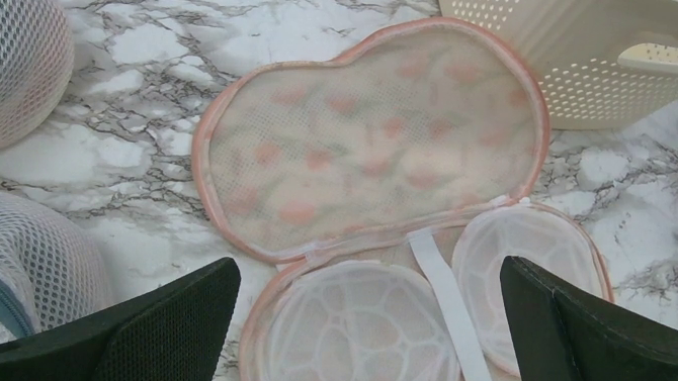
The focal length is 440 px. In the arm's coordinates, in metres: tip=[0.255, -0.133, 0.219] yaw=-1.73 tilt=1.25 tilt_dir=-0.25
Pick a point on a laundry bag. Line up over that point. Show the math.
Laundry bag: at (9, 272)
Spot straight below the gripper: (304, 327)
Gap right in the picture ≈ -0.140 m
Gap up in the picture ≈ 0.008 m
Picture right, in the arm's axes = (cos(yaw), sin(yaw)) = (cos(-1.73), sin(-1.73)) = (-0.159, -0.987)
Picture up, in the arm's axes = (-sin(yaw), cos(yaw)) = (0.987, -0.159)
Move = gap right × picture right + gap up × picture up = -0.140 × (-0.159, -0.987) + 0.008 × (0.987, -0.159) = (0.030, 0.137) m
New position = tip + move = (0.255, -0.133) + (0.030, 0.137) = (0.285, 0.004) m
Length of the move = √(0.030² + 0.137²) = 0.140 m
Lined up before moving (within 0.02 m)? 0.140 ≥ 0.02, so no
